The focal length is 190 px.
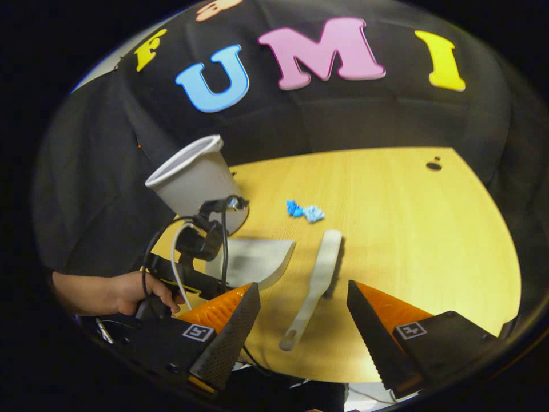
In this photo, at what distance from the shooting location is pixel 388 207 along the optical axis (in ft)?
1.157

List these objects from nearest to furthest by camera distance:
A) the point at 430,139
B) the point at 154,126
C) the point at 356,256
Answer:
the point at 356,256 → the point at 430,139 → the point at 154,126

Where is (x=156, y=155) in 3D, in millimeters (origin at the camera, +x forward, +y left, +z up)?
(871, 694, 328)

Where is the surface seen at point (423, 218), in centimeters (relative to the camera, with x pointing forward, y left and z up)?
(29.1, -31.1, -2.9)

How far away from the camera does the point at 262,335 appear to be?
0.244 m

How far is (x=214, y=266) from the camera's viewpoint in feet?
1.179

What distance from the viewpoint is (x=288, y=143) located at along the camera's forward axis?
0.636 metres

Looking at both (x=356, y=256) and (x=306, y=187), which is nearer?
(x=356, y=256)

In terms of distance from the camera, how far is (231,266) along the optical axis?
34.7 centimetres

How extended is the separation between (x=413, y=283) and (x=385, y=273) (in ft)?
0.193

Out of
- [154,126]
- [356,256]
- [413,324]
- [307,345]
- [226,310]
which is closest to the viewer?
[413,324]

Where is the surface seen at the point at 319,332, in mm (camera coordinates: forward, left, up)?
(218, -64, -228)

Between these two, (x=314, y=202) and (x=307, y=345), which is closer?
(x=307, y=345)

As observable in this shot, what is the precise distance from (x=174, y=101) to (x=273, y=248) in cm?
80.9

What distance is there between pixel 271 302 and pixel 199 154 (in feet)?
1.166

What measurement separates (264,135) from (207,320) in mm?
672

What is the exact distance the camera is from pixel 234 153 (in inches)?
29.25

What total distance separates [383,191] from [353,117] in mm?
297

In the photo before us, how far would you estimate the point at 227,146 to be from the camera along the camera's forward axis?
0.725 meters

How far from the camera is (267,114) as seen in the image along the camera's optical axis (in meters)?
0.570

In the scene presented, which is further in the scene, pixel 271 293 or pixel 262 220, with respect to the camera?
pixel 262 220

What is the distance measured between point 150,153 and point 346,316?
3.941 feet

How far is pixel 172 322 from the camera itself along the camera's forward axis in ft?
0.214
